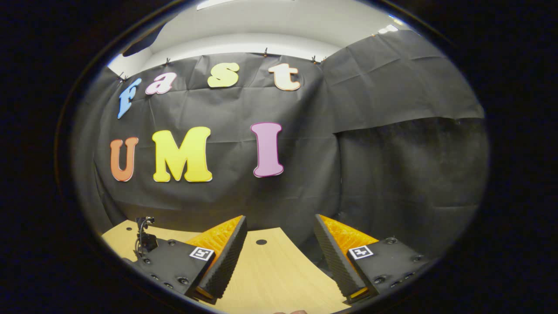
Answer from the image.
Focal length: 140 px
Estimate the real-world distance between the spot at [281, 257] and the spot at [241, 147]. Tell me briefly.
=> About 585 mm apart.
What's the camera's distance to the spot at [265, 151]? Tell me briefly.
=> I'd say 678 mm.
Which of the spot at [206, 152] and the spot at [280, 131] is the camera farther from? Tell me briefly.
=> The spot at [280, 131] is further.
I want to know how far the spot at [347, 82] is from the camera. Tell me briefly.
=> It's 638 mm away.
Estimate depth: the spot at [281, 257]. Tell me briefly.
=> It's roughly 423 mm from the lens.
